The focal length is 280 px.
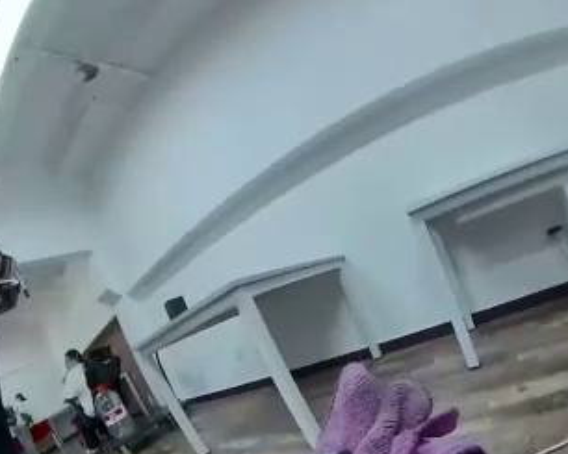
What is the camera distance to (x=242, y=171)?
2.122 metres

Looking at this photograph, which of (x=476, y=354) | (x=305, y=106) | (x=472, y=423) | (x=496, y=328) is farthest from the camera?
(x=305, y=106)

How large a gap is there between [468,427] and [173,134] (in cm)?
286.1

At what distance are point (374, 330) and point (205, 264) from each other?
1586 millimetres

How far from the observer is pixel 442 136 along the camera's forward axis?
1.461 m

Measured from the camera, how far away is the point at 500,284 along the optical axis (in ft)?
4.034

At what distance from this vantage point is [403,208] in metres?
1.584

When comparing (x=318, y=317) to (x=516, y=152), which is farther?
(x=318, y=317)

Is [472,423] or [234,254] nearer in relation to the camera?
[472,423]

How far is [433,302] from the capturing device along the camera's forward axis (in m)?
1.466

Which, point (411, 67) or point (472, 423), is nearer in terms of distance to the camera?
point (472, 423)

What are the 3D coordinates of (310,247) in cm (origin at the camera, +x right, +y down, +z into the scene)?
(17.9, 13.5, 194.4)

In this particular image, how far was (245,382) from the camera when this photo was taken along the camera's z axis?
7.926ft

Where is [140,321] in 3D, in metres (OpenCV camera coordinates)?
(-1.749, 1.002, 3.241)

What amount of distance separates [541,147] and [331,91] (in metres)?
1.243

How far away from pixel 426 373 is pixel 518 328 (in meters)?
0.543

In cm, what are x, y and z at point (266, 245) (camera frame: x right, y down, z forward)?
(-13.1, 13.4, 216.1)

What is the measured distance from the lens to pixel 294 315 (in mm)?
2046

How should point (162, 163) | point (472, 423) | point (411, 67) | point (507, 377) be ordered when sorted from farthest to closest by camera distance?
point (162, 163)
point (411, 67)
point (507, 377)
point (472, 423)

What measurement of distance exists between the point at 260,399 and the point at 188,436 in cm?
72.4

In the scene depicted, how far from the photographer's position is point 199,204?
2377mm

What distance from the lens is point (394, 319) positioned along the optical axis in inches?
63.29

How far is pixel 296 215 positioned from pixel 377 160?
0.662m
